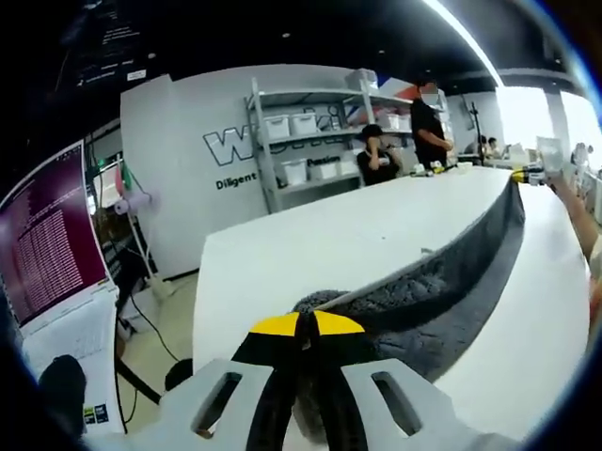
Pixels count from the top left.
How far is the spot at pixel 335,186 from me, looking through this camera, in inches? About 116.0 inches
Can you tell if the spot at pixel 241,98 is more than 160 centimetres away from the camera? Yes
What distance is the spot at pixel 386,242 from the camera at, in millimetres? About 470 millimetres
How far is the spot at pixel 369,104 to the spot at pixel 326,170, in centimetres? About 115.2 centimetres
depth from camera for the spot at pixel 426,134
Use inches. About 56.7 inches
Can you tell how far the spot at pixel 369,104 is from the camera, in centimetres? About 225.5 centimetres
